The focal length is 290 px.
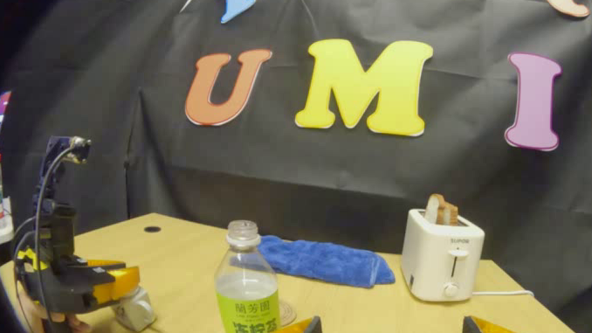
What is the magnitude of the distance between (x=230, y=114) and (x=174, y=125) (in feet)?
0.99

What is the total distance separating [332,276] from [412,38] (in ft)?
2.60

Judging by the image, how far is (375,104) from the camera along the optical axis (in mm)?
792

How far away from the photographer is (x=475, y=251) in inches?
16.88

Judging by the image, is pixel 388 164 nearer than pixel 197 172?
Yes

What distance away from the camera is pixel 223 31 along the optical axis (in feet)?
3.40

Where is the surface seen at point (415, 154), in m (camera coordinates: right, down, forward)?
(0.319, -0.046, 0.734)

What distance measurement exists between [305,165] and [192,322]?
0.60 metres

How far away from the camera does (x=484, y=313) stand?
0.38m

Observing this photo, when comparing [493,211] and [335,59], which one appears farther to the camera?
[335,59]

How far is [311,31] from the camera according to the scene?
2.954 feet

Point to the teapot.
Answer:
(136, 309)

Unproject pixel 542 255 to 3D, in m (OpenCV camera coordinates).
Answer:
(0.678, 0.263, 0.547)

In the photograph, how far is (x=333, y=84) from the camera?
85.0 cm

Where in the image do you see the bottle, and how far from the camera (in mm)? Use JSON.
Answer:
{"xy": [247, 301], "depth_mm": 258}

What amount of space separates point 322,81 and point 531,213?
75.8 cm

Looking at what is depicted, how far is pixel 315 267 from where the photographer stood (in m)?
0.60

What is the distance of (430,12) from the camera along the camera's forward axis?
0.74 m
